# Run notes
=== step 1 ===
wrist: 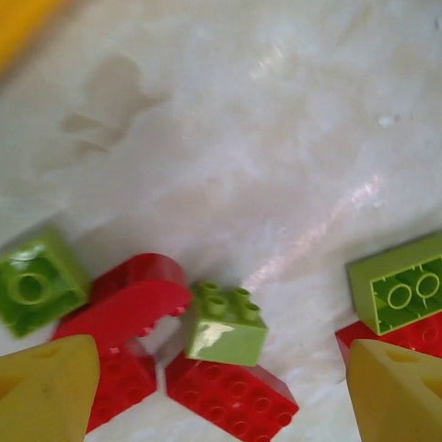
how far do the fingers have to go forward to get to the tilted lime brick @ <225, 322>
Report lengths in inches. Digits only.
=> 1.8
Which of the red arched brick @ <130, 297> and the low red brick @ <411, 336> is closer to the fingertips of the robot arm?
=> red arched brick
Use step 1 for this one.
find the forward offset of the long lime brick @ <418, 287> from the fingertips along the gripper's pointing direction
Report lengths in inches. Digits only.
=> 3.1
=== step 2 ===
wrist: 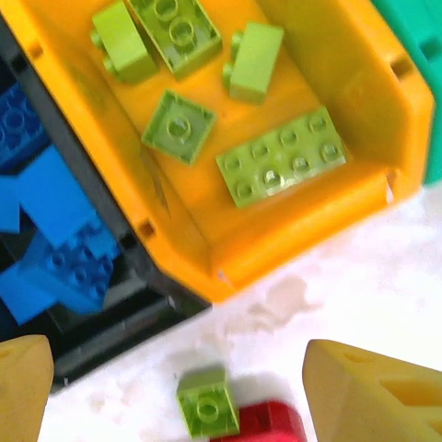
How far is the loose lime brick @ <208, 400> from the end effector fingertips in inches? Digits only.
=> 5.8
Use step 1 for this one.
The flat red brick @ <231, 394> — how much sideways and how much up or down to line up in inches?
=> 0.2 to the right, then 2.9 down
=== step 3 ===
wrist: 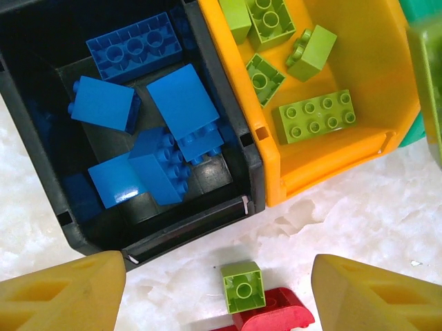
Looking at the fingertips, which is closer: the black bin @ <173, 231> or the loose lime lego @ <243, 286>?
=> black bin
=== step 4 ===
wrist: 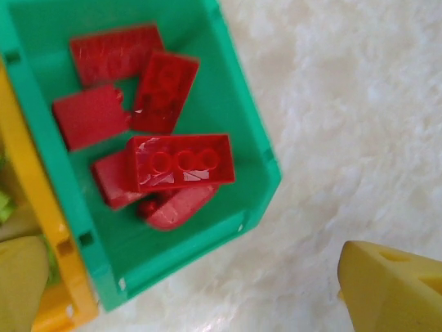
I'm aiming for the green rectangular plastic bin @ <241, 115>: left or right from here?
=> right
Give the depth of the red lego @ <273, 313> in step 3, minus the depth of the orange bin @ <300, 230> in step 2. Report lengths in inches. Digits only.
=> 1.4
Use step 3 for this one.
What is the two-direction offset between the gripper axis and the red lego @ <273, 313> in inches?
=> 1.7 to the right, then 5.0 down
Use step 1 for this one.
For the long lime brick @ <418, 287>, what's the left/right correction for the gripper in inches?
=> 3.8 to the right
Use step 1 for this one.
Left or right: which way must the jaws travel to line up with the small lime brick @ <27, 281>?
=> left
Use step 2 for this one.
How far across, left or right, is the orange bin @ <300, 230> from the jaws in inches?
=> 2.4 to the right
